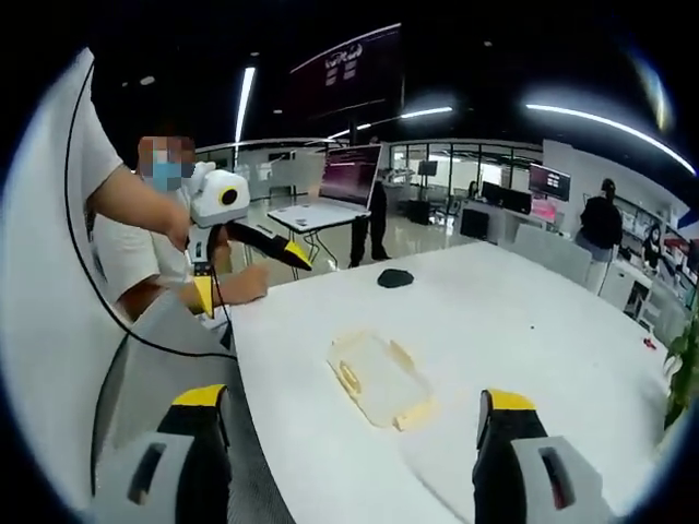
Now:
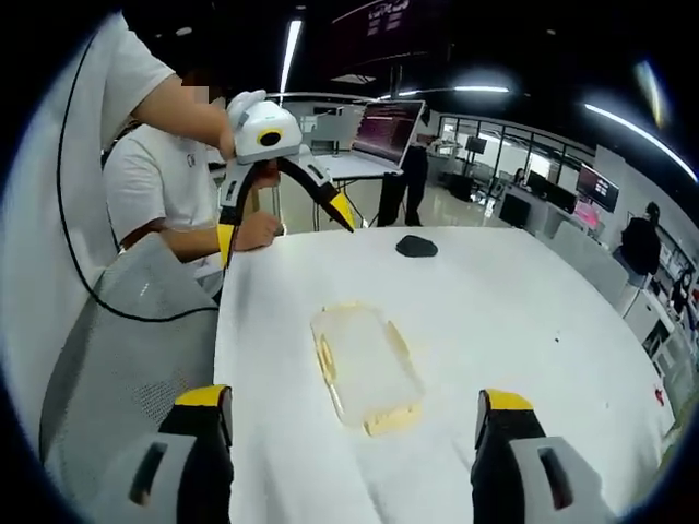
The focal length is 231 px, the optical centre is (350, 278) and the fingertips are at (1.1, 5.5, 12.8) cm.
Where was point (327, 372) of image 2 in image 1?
[351, 390]
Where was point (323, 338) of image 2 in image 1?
[343, 364]
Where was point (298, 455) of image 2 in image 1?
[347, 460]
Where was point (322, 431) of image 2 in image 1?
[361, 436]
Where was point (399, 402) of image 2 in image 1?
[416, 401]
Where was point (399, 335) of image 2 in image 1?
[402, 351]
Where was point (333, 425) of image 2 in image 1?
[367, 428]
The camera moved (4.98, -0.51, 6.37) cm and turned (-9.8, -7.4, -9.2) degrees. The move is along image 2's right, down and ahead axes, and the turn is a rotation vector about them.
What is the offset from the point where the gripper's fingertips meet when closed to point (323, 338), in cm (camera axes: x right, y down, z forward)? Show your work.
In image 1: (343, 364)
Lens distortion: small
Corrected for the turn = (343, 364) rotated by (9.8, 7.4, 9.2) degrees = (362, 322)
Disparity in x = 362 - 323 = 39 px
Pixels from centre = 362 - 350 = 12 px
Depth = (focal length * move right - pixels from centre * move ahead) / disparity = (231 * 4.98 - 12 * 6.37) / 39 = (1150.38 - 76.44) / 39 = 1073.94 / 39 = 27.5 cm
Right of the camera ≈ -3.3 cm
Down from the camera ≈ 7.4 cm
From the fingertips = (right, down, depth) - fingertips = (-3.3, 7.4, 27.5) - (1.1, 5.5, 12.8) = (-4.4, 1.9, 14.7) cm
Between the fingers? no
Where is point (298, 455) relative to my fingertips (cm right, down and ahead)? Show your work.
In image 1: (347, 460)
Lens distortion: too large to triangulate
Depth by eye ≈ 18.1 cm
Right of the camera ≈ -5.3 cm
Down from the camera ≈ 18.3 cm
From the fingertips = (right, down, depth) - fingertips = (-5.3, 18.3, 18.1) - (1.1, 5.5, 12.8) = (-6.4, 12.8, 5.3) cm
Between the fingers? no
